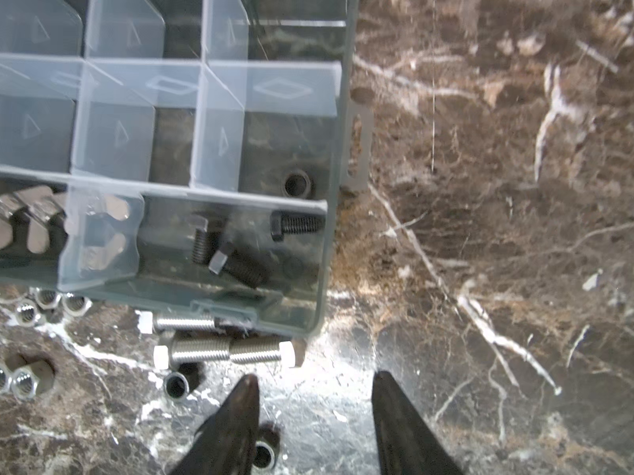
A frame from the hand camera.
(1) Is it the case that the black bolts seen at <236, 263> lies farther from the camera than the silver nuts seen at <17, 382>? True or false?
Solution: false
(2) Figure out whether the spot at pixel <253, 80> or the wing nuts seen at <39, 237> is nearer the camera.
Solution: the spot at pixel <253, 80>
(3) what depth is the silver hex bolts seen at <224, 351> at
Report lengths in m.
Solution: 0.184 m
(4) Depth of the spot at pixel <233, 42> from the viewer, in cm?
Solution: 17.1 cm
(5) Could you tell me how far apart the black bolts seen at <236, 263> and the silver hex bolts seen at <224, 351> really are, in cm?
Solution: 5.8 cm
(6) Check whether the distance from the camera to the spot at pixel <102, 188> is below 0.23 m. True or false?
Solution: true
